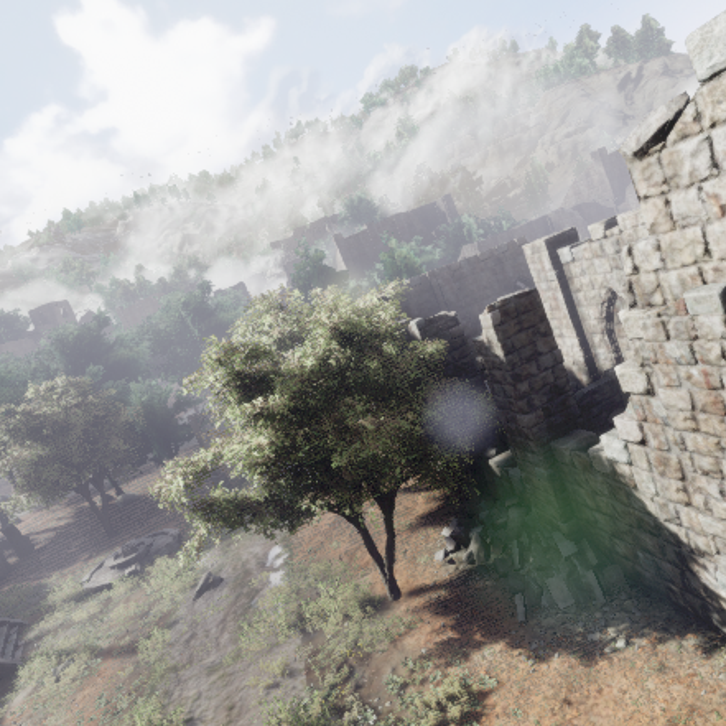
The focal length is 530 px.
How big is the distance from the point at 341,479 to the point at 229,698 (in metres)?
5.95

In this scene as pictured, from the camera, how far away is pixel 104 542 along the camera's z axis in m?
29.6

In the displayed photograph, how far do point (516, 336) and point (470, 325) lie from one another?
1538cm

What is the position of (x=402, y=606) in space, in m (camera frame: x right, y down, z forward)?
(1.02, 5.95, 13.09)

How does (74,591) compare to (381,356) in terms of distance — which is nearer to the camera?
(381,356)

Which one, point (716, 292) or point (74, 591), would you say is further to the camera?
point (74, 591)

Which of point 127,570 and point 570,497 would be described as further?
point 127,570

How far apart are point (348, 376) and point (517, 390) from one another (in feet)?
12.3

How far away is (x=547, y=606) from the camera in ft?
35.8

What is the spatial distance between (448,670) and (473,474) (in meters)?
6.44

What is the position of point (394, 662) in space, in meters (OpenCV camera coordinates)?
(0.71, 6.31, 11.33)

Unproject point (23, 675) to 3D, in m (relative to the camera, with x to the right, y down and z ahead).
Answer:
(-10.34, 9.58, 17.28)

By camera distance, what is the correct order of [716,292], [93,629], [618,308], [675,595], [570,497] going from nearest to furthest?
[716,292] < [675,595] < [570,497] < [618,308] < [93,629]

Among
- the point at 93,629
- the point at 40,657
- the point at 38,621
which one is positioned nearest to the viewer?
the point at 40,657

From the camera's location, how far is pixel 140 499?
3588 centimetres

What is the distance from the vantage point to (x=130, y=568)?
2252 centimetres

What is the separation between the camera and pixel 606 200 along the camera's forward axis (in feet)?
200

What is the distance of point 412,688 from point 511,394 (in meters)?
6.15

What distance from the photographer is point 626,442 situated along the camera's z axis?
8.77 meters

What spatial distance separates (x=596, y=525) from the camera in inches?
429

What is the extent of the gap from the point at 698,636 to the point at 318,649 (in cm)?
822

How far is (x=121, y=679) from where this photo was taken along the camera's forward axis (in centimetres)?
1551

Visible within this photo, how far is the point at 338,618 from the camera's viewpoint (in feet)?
44.3
